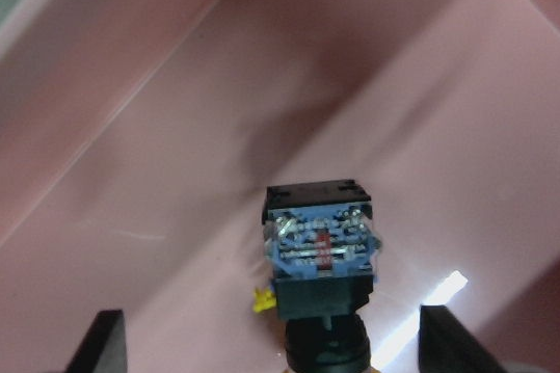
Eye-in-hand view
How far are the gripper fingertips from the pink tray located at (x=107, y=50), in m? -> 0.10 m.
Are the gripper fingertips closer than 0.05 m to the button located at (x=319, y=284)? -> Yes.
